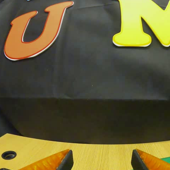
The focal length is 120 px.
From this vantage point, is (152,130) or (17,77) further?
(17,77)

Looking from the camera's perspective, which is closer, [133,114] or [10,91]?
[133,114]

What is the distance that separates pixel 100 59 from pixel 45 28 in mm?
242

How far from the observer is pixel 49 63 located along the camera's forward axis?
0.32 m

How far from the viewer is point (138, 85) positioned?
0.832ft

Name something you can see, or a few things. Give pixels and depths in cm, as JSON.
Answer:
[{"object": "black cloth wall", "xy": [108, 91], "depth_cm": 27.3}, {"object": "wooden table", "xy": [100, 151], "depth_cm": 27.8}]

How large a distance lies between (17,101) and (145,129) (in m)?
0.42

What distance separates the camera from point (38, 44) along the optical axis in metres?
0.33

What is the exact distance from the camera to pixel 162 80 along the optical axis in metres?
0.24

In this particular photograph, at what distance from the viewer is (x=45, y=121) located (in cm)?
31.8

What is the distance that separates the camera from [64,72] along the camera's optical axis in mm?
303

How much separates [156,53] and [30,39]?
1.309ft

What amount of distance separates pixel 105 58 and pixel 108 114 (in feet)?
0.54

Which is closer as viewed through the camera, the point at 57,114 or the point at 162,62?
the point at 162,62

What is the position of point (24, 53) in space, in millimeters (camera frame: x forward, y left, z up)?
(334, 209, 130)

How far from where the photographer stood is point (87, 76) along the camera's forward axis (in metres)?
0.29

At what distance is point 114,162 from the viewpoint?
0.719 ft

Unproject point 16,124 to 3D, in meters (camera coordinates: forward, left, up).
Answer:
(0.345, 0.267, -0.149)
